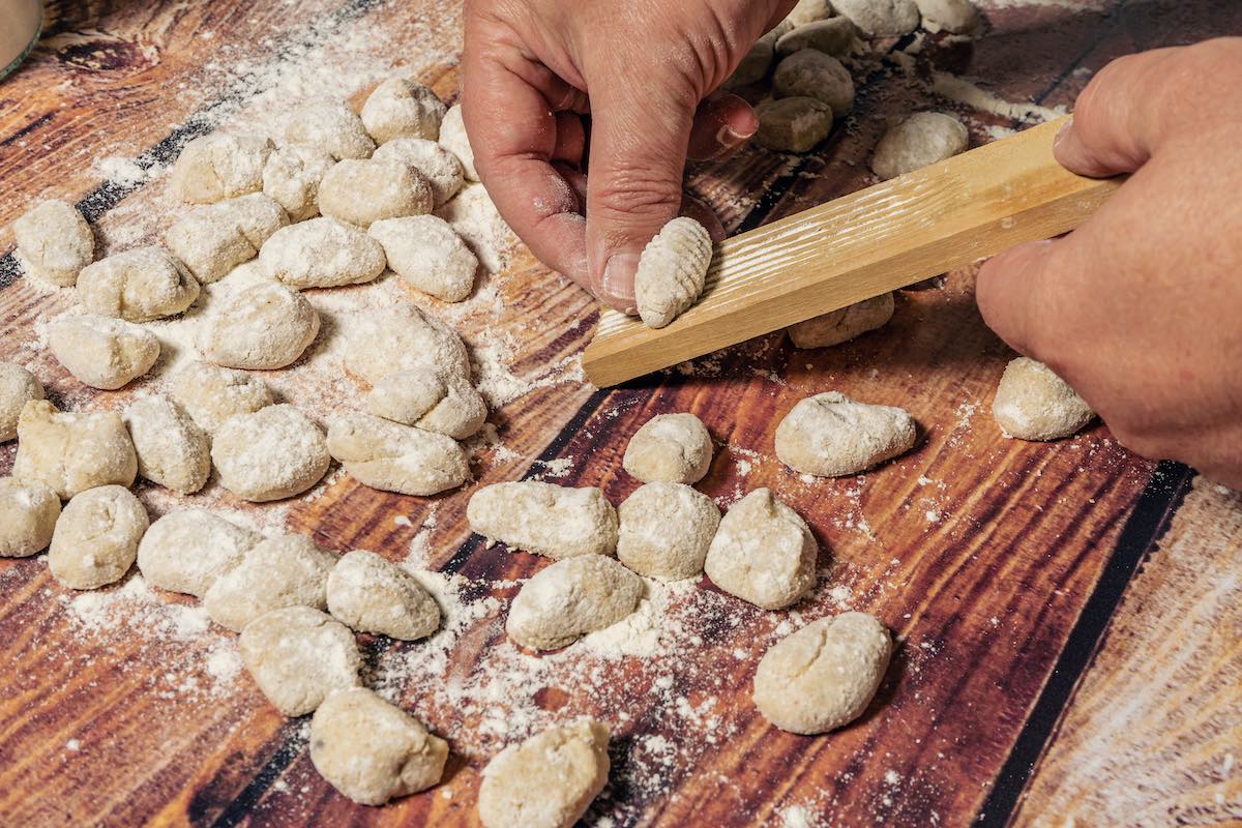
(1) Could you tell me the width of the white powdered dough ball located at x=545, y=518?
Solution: 1.6 cm.
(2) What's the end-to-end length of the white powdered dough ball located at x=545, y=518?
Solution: 3.3 cm.
